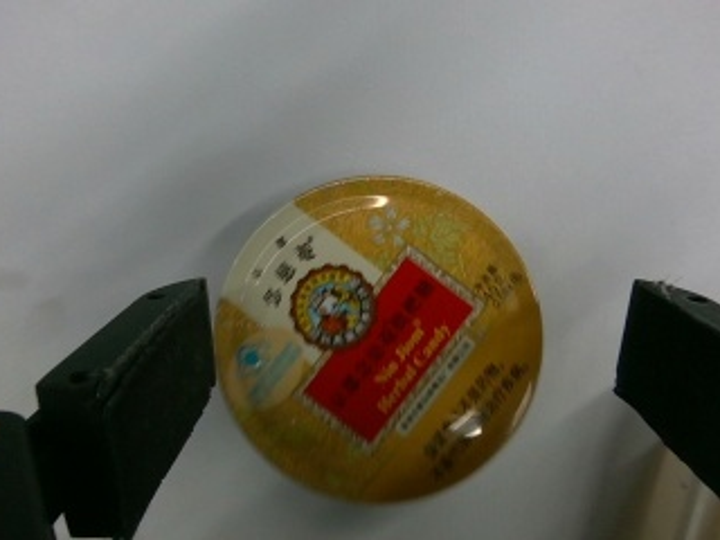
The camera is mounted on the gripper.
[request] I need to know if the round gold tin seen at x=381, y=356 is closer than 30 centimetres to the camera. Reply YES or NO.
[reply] YES.
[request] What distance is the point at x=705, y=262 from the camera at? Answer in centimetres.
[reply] About 12.2 centimetres from the camera.
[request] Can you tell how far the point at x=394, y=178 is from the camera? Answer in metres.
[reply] About 0.102 metres.
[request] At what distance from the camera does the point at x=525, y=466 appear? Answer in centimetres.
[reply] About 12.5 centimetres.
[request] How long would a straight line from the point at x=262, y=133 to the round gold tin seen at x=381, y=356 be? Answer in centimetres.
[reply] I'd say 6.6 centimetres.
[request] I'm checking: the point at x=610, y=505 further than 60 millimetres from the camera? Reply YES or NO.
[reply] YES.
